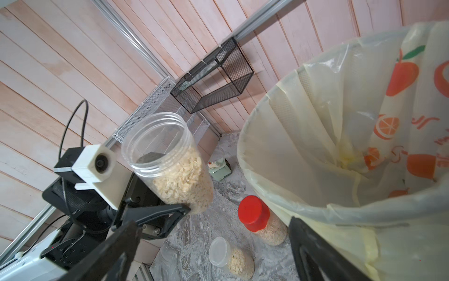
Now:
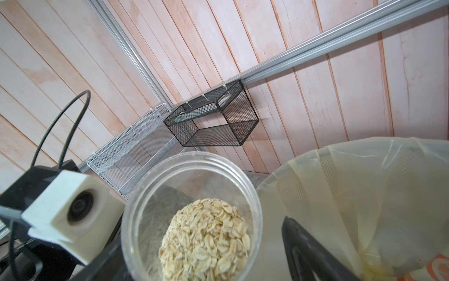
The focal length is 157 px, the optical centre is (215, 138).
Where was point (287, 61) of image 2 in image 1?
[271, 9]
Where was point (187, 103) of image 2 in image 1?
[188, 73]
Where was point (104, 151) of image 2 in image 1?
[123, 127]
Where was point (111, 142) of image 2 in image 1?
[127, 119]
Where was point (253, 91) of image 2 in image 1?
[246, 47]
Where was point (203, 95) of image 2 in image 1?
[202, 60]
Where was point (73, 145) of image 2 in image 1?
[97, 125]
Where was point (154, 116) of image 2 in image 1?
[160, 92]
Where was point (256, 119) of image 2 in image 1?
[251, 72]
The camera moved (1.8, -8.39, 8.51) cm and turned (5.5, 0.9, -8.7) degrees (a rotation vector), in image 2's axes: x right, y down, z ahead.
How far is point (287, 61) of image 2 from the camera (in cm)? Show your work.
Match in image 1: (271, 9)
Lens distortion: small, but non-square pixels can throw off triangulation
Depth ≈ 34.0 cm
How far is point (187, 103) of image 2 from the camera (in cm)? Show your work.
Match in image 1: (188, 73)
Lens distortion: small, but non-square pixels can throw off triangulation
Depth ≈ 59.8 cm
